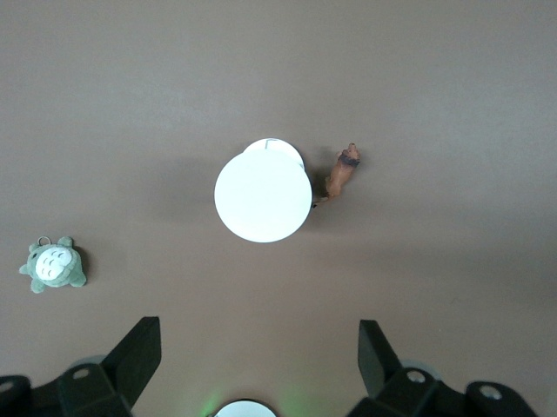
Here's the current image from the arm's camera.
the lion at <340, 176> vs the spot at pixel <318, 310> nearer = The lion at <340, 176>.
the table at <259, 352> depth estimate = 27.1 inches.
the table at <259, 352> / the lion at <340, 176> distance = 15.6 inches.
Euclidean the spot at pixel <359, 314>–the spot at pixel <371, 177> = 10.7 inches.
